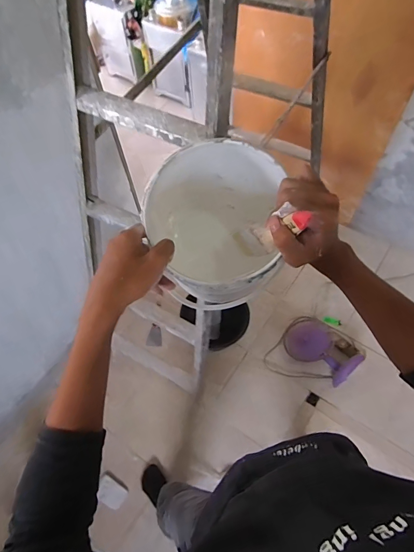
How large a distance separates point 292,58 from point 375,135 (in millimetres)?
415

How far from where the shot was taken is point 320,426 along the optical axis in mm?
1362

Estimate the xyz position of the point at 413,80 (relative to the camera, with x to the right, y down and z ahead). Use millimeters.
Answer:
(670, -635, 1200)

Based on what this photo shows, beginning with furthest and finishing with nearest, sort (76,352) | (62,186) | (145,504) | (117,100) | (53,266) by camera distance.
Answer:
(145,504)
(53,266)
(62,186)
(117,100)
(76,352)

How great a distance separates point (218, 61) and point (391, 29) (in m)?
0.889

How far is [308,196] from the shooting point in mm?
385

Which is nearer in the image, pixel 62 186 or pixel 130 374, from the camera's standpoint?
pixel 62 186

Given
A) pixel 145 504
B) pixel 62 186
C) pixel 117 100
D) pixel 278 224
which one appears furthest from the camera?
pixel 145 504

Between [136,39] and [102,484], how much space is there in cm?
227.8

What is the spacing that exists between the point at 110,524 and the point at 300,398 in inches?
31.93

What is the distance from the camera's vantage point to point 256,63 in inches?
55.79

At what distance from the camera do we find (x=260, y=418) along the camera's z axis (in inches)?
54.78

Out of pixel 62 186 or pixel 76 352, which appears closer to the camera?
pixel 76 352

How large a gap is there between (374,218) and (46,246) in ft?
4.437

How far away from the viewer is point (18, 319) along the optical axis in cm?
115.2

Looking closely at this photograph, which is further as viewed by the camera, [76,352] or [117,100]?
[117,100]

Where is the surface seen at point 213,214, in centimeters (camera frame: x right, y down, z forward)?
(1.1, -10.2, 60.1)

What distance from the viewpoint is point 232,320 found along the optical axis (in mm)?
1455

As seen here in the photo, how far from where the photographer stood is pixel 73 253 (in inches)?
47.31

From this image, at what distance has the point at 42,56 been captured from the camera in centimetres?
80.4

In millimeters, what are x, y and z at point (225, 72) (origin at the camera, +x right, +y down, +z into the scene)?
(28, -319, 571)

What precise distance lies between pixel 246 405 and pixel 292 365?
24.0 centimetres

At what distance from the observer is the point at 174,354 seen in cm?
155.2
